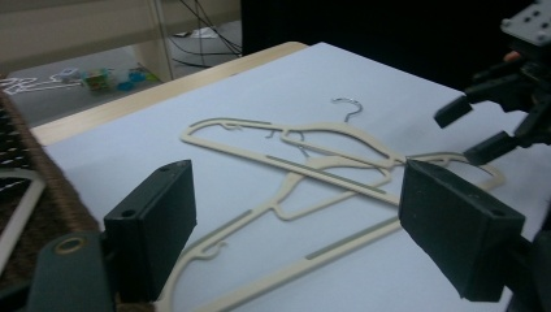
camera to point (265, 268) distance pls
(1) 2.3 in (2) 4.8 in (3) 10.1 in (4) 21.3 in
3
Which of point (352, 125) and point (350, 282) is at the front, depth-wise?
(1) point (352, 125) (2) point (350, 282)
2
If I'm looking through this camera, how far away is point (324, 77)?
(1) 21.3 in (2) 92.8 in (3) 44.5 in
1
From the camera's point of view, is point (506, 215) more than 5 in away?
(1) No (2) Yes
1
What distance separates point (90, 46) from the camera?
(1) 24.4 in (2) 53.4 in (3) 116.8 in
2
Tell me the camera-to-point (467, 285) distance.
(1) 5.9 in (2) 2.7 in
2
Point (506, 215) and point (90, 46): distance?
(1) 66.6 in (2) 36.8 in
1
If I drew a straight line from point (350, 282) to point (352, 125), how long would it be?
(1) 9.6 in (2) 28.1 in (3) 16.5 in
1
